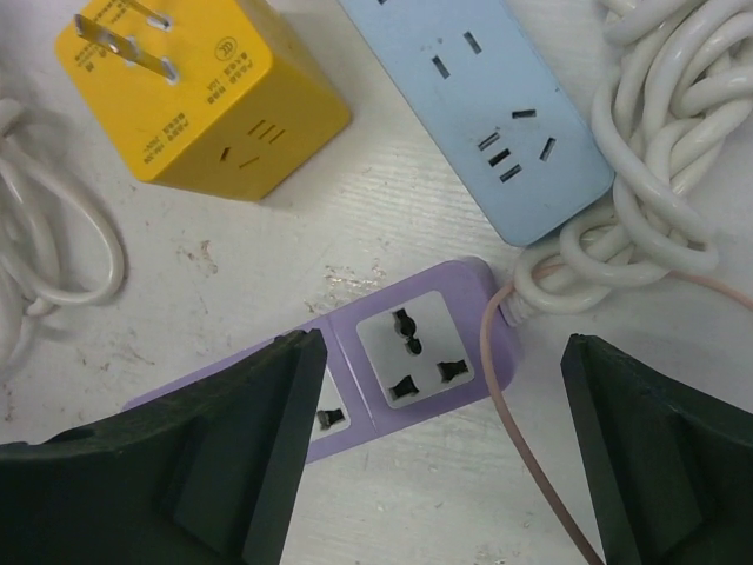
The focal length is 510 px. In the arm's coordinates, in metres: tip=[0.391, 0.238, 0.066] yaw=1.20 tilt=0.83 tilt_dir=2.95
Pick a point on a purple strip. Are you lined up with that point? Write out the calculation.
Purple strip: at (466, 288)
Going straight down, the gripper lands at: (458, 330)
Gap right in the image ≈ 0.003 m
Gap up in the image ≈ 0.015 m
Image right, in the arm's axes = (cos(yaw), sin(yaw)) = (cos(1.20), sin(1.20)) = (0.362, 0.932)
Image up, in the arm's axes = (-sin(yaw), cos(yaw)) = (-0.932, 0.362)
Move = gap right · image right + gap up · image up = 0.003 · (0.362, 0.932) + 0.015 · (-0.932, 0.362) = (-0.013, 0.008) m
Goal = tip + move = (0.391, 0.238) + (-0.013, 0.008) = (0.378, 0.246) m
Distance to move = √((-0.013)² + 0.008²) = 0.015 m
Lined up (within 0.02 m)? 0.015 < 0.02, so yes
